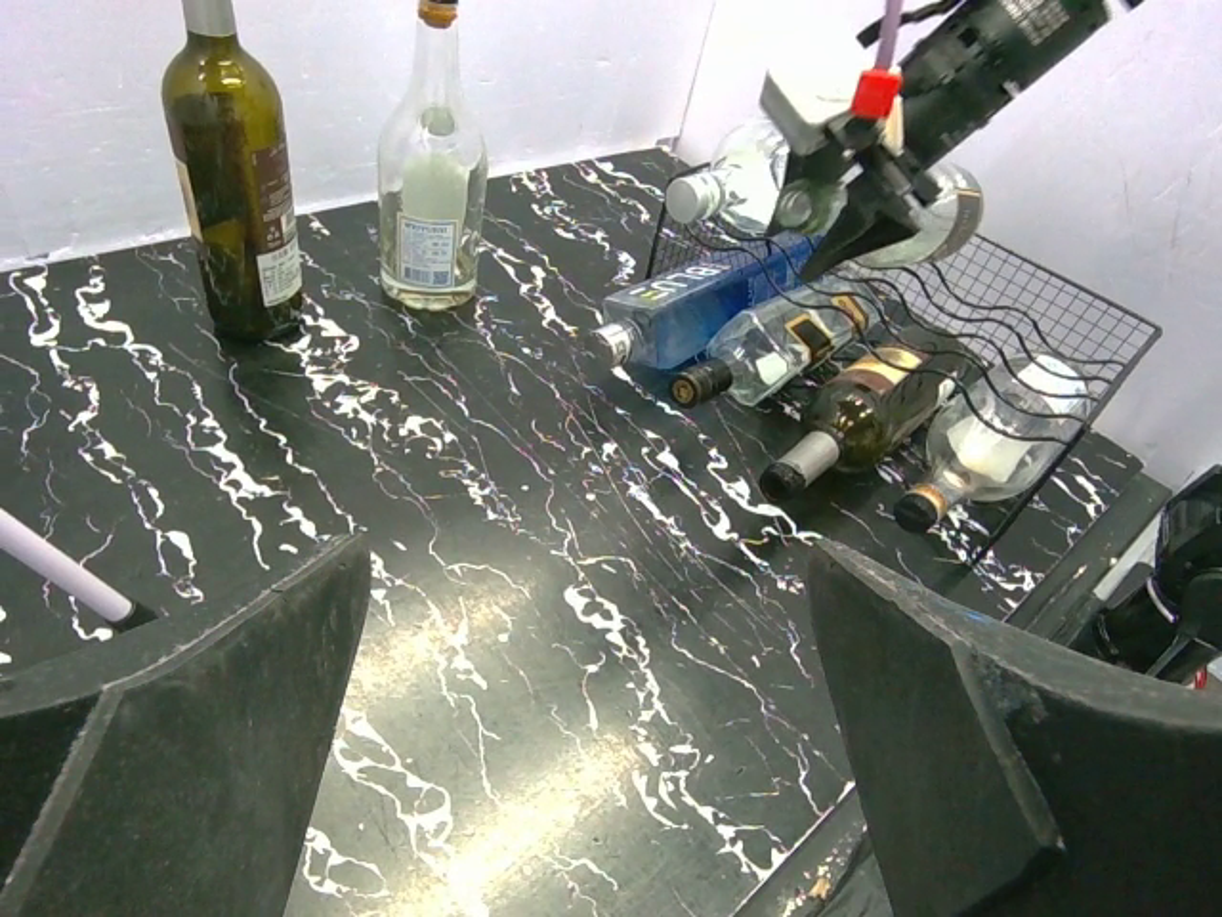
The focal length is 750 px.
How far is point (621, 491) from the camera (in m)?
0.567
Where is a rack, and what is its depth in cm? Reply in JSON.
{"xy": [1003, 304], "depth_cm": 80.1}
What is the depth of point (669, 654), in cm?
47.7
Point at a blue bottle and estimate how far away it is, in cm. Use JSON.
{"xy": [663, 319], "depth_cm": 60.9}
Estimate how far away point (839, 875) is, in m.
0.406
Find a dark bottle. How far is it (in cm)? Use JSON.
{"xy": [881, 400], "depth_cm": 57.3}
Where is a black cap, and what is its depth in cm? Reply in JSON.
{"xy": [707, 381], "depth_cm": 56.6}
